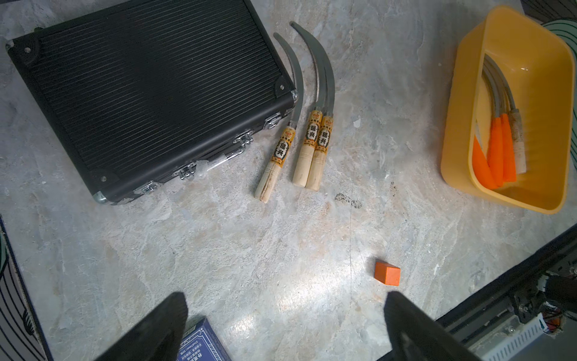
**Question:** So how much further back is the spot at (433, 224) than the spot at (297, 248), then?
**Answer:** approx. 63 mm

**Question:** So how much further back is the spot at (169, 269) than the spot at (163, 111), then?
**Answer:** approx. 46 mm

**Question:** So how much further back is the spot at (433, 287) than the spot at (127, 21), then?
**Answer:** approx. 147 mm

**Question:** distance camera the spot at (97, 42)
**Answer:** approx. 250 mm

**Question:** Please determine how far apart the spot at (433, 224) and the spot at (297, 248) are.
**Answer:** approx. 292 mm

